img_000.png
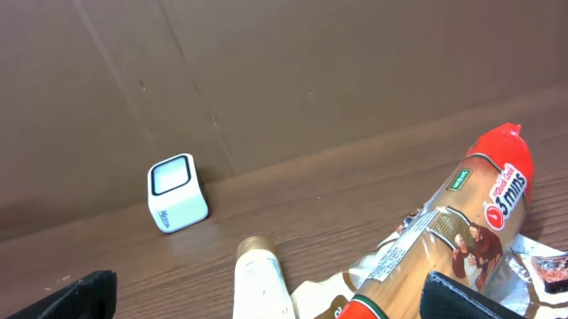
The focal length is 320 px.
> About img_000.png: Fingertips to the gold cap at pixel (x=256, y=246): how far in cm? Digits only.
25.8
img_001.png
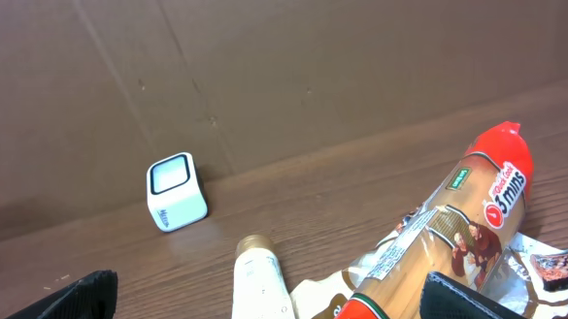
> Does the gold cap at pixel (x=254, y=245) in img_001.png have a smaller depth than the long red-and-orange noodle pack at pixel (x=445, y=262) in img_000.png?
No.
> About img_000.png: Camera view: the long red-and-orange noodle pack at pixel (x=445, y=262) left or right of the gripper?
right
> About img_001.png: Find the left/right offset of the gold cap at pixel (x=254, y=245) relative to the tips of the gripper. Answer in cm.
1.5 to the left
